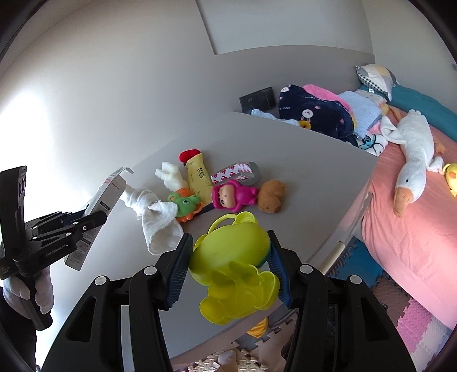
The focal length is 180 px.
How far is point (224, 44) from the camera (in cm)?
42.8
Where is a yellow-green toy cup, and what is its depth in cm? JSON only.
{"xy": [232, 265], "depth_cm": 8.6}
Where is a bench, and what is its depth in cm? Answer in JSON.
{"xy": [314, 177], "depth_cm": 25.4}
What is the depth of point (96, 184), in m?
0.42
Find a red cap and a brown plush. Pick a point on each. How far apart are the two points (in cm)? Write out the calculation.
Red cap: at (189, 155), depth ≈ 36.0 cm
Brown plush: at (271, 196), depth ≈ 21.9 cm
Offset in the image plane ≈ 16.0 cm
Depth offset = 36.0 − 21.9 = 14.1 cm
Straight-line distance = √(offset in the image plane² + depth offset²) = √(16.0² + 14.1²) = 21.3 cm
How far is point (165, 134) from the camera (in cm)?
48.8
